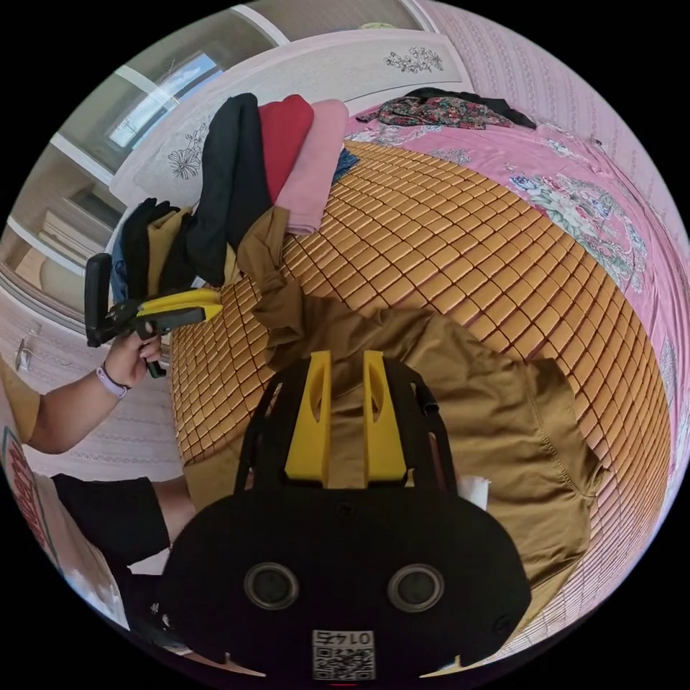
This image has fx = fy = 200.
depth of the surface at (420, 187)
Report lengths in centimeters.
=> 25.5 centimeters
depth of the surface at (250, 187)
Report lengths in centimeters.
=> 22.7 centimeters
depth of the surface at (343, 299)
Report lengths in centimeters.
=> 24.8 centimeters
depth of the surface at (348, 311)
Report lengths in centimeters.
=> 23.6 centimeters
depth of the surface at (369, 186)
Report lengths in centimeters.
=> 29.8 centimeters
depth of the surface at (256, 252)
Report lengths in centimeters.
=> 28.4 centimeters
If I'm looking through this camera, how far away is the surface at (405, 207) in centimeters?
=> 25.3 centimeters
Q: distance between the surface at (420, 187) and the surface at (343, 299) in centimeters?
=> 24.5 centimeters
